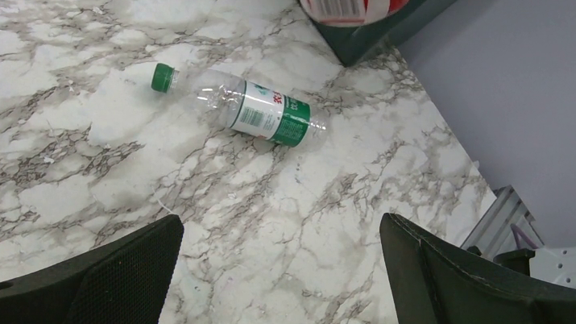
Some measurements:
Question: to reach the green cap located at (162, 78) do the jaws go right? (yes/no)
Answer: no

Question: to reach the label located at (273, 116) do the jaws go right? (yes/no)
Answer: no

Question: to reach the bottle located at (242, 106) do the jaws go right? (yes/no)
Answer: no

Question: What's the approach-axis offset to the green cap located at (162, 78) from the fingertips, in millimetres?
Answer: 259 mm or so.

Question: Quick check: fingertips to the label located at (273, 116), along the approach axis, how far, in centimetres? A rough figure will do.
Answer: 25 cm ahead.

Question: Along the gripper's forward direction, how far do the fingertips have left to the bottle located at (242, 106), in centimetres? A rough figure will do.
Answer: It's 25 cm.

